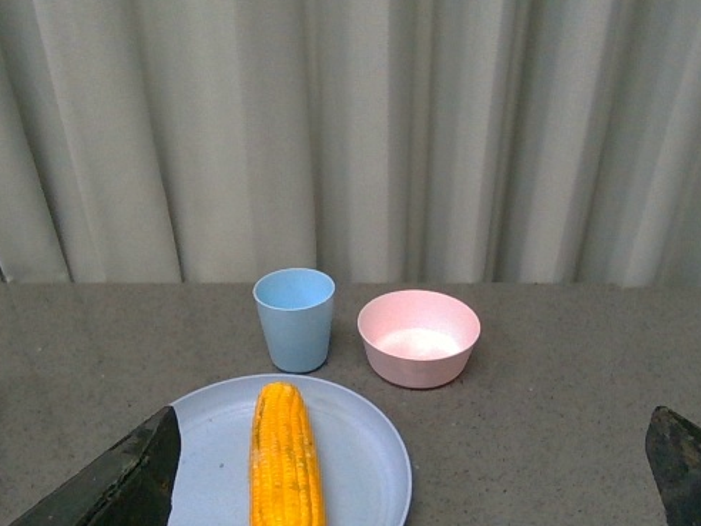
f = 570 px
the cup at <294, 318> distance from viewpoint = 51.7 cm
the corn at <287, 473> z distance from camera = 38.0 cm
point <252, 355> camera depth = 58.3 cm
depth to point <460, 471> = 44.2 cm
distant one of point <40, 495>, the bowl at <419, 337> = the bowl at <419, 337>
